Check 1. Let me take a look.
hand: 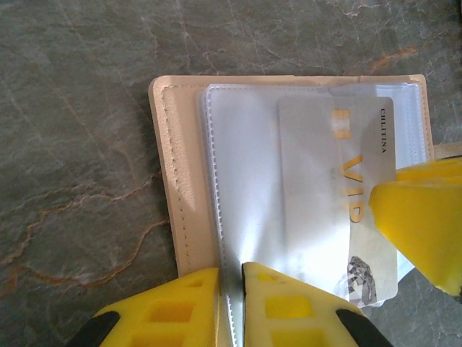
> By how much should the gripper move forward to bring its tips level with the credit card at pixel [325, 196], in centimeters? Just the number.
2.7
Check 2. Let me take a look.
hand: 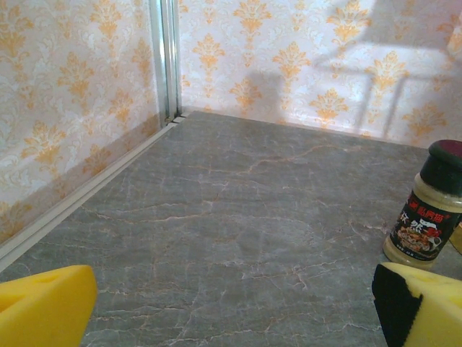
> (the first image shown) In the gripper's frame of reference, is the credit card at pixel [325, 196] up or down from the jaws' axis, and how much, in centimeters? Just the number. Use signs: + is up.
+1.6
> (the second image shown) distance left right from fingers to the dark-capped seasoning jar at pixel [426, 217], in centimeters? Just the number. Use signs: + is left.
-14.6
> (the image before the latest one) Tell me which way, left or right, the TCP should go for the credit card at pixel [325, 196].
right
